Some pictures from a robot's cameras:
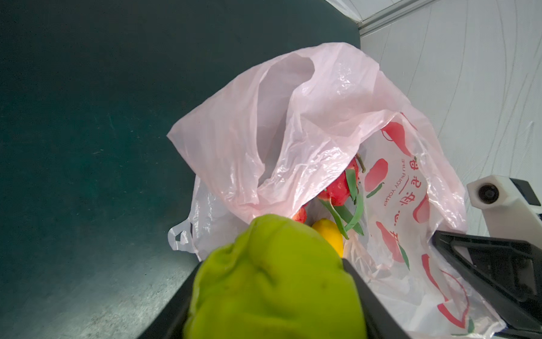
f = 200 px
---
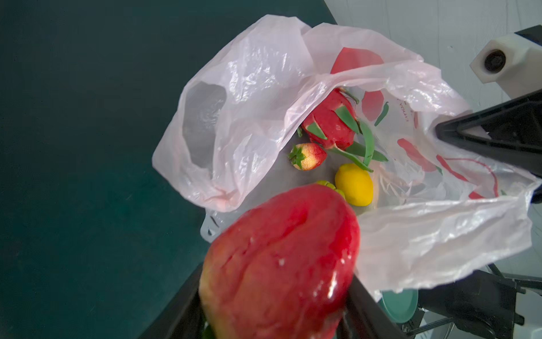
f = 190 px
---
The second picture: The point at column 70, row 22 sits 255 millimetres from the camera.
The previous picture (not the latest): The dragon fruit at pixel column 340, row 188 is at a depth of 343 millimetres.
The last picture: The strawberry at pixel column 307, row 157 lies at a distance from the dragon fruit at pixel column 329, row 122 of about 65 millimetres.
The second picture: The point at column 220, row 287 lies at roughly 71 millimetres from the camera.
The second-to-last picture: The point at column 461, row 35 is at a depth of 462 millimetres.
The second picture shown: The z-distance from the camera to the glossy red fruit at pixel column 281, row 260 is 73 millimetres.
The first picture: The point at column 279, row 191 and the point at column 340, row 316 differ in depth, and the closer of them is the point at column 340, row 316.
